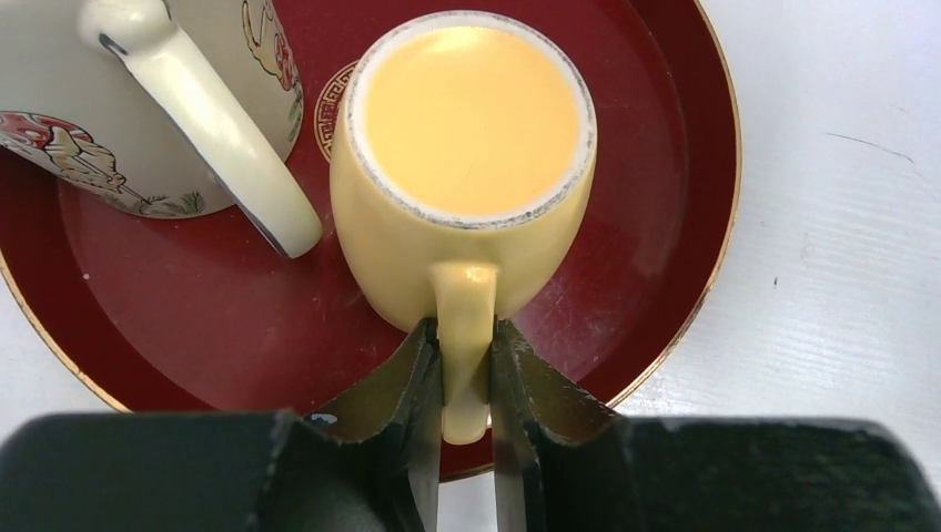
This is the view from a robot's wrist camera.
For alignment with the mug located at (151, 94), the direction of travel is left.
The red tray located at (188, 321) is located 11.9 centimetres from the end effector's fingertips.
Looking down the gripper's axis, the fingertips are behind the mug located at (151, 94) by 2.2 centimetres.
